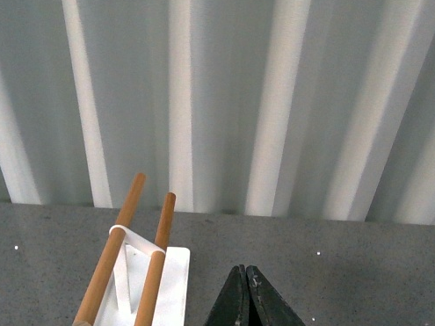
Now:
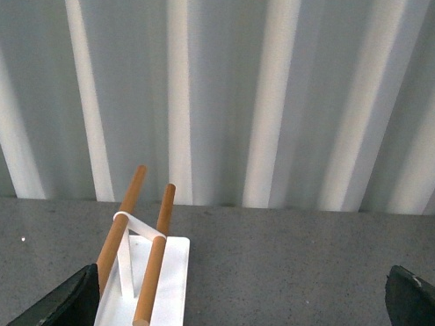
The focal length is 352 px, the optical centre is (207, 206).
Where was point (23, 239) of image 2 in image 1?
[16, 247]
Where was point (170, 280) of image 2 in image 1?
[169, 294]
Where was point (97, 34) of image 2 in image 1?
[95, 35]
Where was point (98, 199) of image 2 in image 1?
[96, 205]
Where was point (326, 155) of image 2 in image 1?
[333, 162]
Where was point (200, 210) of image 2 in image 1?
[201, 218]
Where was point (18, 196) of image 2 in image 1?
[13, 201]
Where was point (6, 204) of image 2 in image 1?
[0, 209]
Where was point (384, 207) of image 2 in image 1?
[392, 217]
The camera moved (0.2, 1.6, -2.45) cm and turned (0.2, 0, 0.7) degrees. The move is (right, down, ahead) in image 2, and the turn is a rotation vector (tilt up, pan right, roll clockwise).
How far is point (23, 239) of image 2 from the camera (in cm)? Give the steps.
Match in image 1: (16, 247)
Lens distortion: small
Without the rotation = (16, 247) rotated by (-0.2, 0, -0.7) degrees = (16, 251)
Shift in y = 251 − 239 = 12 px
Pixels from centre = 251 − 206 = 45 px
Depth = (focal length × move down − pixels from centre × move ahead) / shift = (352 × 1.6 − 45 × (-2.45)) / 12 = (563.2 − (-110.25)) / 12 = 673.45 / 12 = 56.1 cm
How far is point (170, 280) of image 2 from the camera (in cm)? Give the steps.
Match in image 1: (169, 294)
Lens distortion: small
Without the rotation = (169, 294) rotated by (-0.2, 0, -0.7) degrees = (170, 296)
Shift in y = 296 − 280 = 16 px
Pixels from centre = 296 − 206 = 90 px
Depth = (focal length × move down − pixels from centre × move ahead) / shift = (352 × 1.6 − 90 × (-2.45)) / 16 = (563.2 − (-220.5)) / 16 = 783.7 / 16 = 49.0 cm
